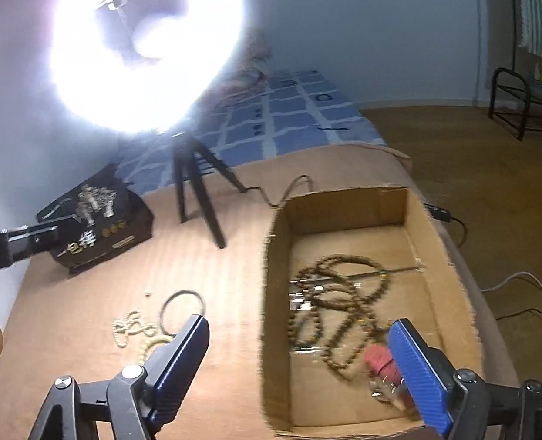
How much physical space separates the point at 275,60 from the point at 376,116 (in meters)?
0.673

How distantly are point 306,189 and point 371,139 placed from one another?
23.9 cm

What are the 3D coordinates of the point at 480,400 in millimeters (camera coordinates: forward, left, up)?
(45, -59, -51)

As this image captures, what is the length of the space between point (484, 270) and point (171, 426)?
2.583 ft

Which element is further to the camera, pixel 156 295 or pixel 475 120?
pixel 475 120

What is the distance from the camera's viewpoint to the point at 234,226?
425 mm

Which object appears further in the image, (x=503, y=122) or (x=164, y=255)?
(x=503, y=122)

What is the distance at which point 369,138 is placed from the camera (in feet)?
1.852

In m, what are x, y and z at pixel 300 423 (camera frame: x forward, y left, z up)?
(0.187, -0.022, -0.180)

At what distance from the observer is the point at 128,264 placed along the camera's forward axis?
42.6 cm

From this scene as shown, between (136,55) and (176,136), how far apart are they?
0.134m

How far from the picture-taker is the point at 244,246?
0.387 metres

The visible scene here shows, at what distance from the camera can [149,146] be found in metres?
0.930

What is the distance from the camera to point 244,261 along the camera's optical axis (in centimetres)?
36.3

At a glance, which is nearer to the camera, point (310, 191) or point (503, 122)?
point (310, 191)

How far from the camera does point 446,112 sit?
4.397 ft

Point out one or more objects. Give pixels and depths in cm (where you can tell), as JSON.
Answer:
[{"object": "red strap", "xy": [378, 360], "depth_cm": 16.9}, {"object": "tripod", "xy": [193, 185], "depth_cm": 37.8}, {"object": "bangle", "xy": [183, 307]}, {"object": "necklace", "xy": [337, 303]}, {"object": "white bead string", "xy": [131, 327]}, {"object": "pale bracelet", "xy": [156, 345]}]

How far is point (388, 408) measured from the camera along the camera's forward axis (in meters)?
0.176
